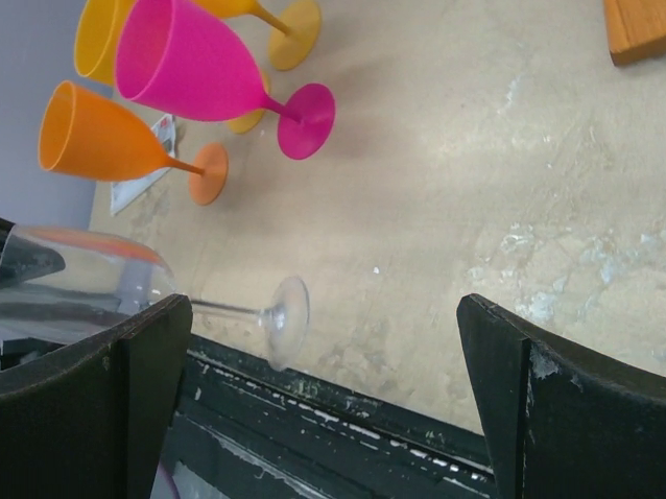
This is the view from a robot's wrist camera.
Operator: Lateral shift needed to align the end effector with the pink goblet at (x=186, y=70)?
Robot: Roughly 9.4 cm left for the pink goblet at (x=186, y=70).
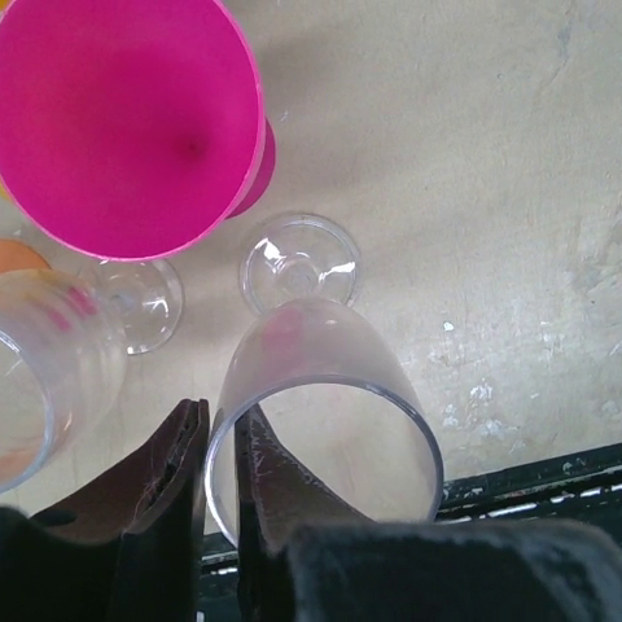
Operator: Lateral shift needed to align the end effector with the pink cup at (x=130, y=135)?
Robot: Roughly 4.3 cm left for the pink cup at (x=130, y=135).
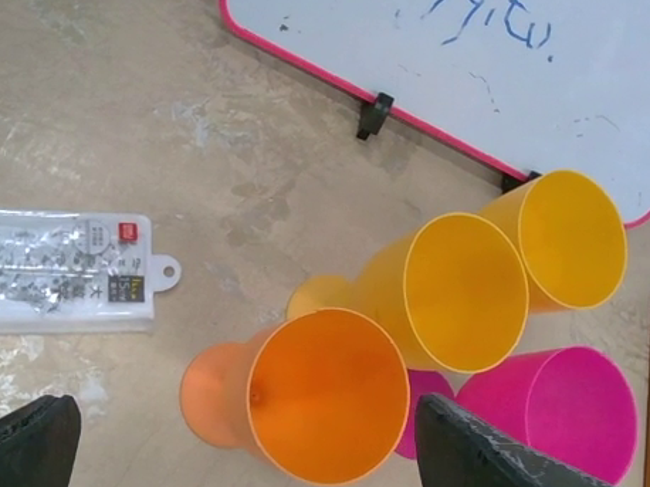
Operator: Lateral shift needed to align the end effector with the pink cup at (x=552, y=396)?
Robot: Roughly 18.6 cm right for the pink cup at (x=552, y=396).
